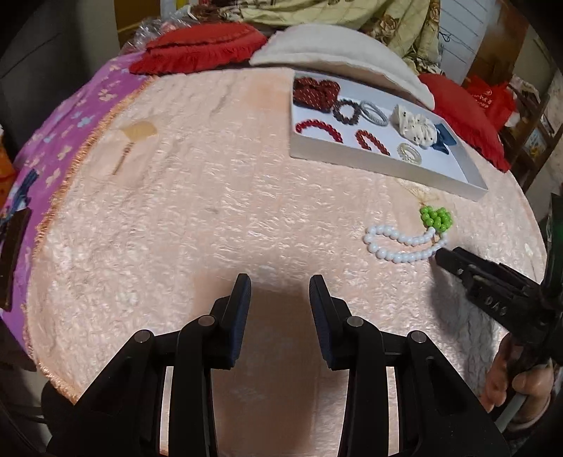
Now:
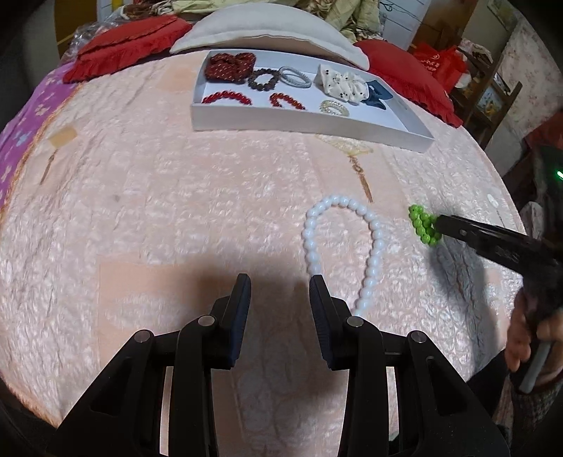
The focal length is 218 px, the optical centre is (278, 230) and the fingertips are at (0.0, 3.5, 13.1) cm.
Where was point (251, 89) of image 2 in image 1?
[337, 121]
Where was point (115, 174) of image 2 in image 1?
[211, 186]
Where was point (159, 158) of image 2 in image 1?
[258, 179]
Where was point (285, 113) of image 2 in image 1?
[374, 156]
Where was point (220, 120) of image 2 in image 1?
[316, 152]
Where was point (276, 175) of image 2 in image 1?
[365, 216]
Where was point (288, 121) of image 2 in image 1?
[376, 164]
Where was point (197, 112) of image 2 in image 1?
[298, 141]
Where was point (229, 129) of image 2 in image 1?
[323, 162]
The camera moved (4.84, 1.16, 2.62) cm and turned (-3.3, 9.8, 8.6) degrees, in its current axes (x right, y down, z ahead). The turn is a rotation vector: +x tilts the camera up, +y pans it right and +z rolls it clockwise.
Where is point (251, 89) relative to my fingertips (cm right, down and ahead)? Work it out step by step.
Match in image 1: (337, 121)
Lens distortion: too large to triangulate
Depth by eye: about 25.0 cm
Right of the camera: about -3.8 cm
Down from the camera: about -19.2 cm
Offset = (right, down, depth) - fingertips = (-3.8, -19.2, 25.0) - (0.0, 3.5, 13.1) = (-3.8, -22.7, 11.9) cm
Between the fingers? no
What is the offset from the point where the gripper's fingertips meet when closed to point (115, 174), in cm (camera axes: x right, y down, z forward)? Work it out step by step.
Match in image 1: (211, 186)
Lens distortion: too large to triangulate
Depth by eye: about 15.6 cm
Right of the camera: about -15.3 cm
Down from the camera: about -5.2 cm
Offset = (right, down, depth) - fingertips = (-15.3, -5.2, 15.6) - (0.0, 3.5, 13.1) = (-15.3, -8.7, 2.5) cm
Between the fingers? no
